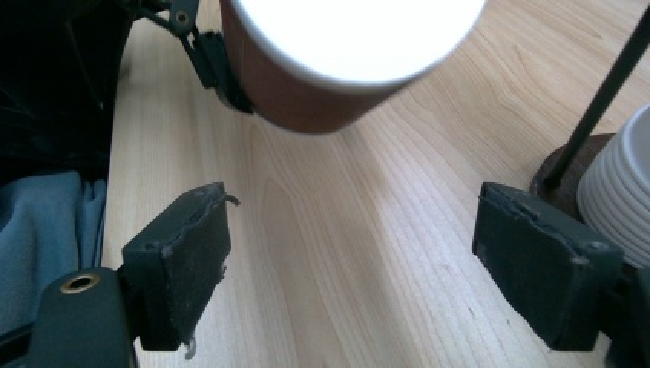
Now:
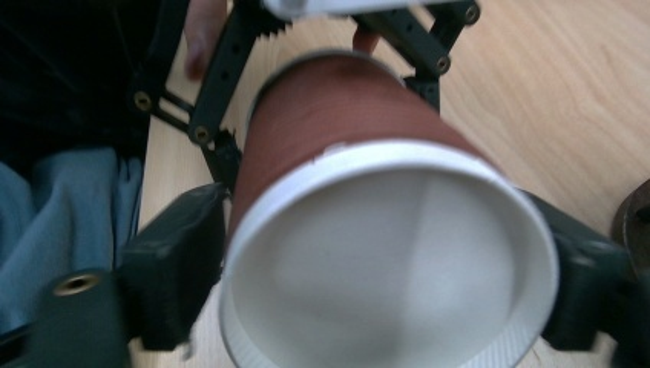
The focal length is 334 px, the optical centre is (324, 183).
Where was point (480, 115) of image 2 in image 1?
[415, 112]
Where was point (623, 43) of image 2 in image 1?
[530, 43]
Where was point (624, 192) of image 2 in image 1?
[537, 166]
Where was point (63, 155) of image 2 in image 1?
[25, 180]
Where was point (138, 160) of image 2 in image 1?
[103, 180]
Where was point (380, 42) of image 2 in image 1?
hidden
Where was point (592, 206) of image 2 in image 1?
[512, 180]
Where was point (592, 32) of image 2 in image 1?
[506, 36]
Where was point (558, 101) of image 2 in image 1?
[481, 95]
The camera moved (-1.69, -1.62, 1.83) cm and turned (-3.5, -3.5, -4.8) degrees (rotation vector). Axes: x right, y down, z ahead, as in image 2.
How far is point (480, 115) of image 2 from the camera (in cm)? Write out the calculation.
Match in image 1: (415, 112)
Lens distortion: small
With the camera's turn undone = (415, 112) rotated by (3.5, 3.5, 4.8) degrees = (446, 98)
Disparity in x = 446 − 480 = -34 px
Pixels from centre = 446 − 324 = 122 px
Depth = (focal length × move right − pixels from centre × move ahead) / disparity = (334 × (-1.69) − 122 × 1.83) / (-34) = (-564.46 − 223.26) / (-34) = -787.72 / (-34) = 23.2 cm
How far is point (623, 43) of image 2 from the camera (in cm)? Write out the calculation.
Match in image 1: (530, 43)
Lens distortion: small
With the camera's turn undone = (530, 43) rotated by (3.5, 3.5, 4.8) degrees = (578, 32)
Disparity in x = 578 − 623 = -45 px
Pixels from centre = 578 − 324 = 254 px
Depth = (focal length × move right − pixels from centre × move ahead) / disparity = (334 × (-1.69) − 254 × 1.83) / (-45) = (-564.46 − 464.82) / (-45) = -1029.28 / (-45) = 22.9 cm
